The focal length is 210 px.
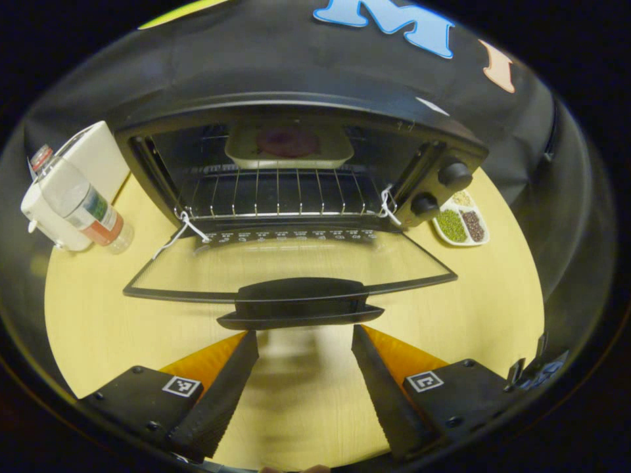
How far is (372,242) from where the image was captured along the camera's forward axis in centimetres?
27.1

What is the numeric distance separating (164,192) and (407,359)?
0.25 meters

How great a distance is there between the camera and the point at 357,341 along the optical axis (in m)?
0.13

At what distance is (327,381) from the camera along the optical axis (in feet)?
0.58

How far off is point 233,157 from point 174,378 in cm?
24.9

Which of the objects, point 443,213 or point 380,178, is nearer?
point 380,178

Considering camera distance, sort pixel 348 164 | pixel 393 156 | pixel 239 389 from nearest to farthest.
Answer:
pixel 239 389
pixel 393 156
pixel 348 164

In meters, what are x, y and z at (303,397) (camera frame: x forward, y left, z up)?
(0.162, 0.007, -0.195)

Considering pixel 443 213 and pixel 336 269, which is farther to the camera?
pixel 443 213

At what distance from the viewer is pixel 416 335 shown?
8.39 inches

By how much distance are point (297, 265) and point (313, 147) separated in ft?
0.56

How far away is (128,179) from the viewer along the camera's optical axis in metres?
0.28

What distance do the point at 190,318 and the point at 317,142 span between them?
29.5 centimetres

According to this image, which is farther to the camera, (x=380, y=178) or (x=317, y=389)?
(x=380, y=178)

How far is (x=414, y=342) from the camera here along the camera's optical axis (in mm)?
208

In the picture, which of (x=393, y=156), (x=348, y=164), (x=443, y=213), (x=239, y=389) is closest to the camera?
(x=239, y=389)

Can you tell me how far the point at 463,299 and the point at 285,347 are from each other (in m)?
0.26

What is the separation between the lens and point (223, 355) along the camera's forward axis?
0.323 feet

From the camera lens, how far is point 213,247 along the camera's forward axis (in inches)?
9.27

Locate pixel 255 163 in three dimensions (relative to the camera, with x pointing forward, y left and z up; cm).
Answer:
(23.1, 7.0, 10.0)

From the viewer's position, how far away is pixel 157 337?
0.546ft

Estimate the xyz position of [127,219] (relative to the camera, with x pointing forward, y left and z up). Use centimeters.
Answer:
(23.5, 29.7, 3.5)

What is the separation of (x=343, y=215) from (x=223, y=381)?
210 mm
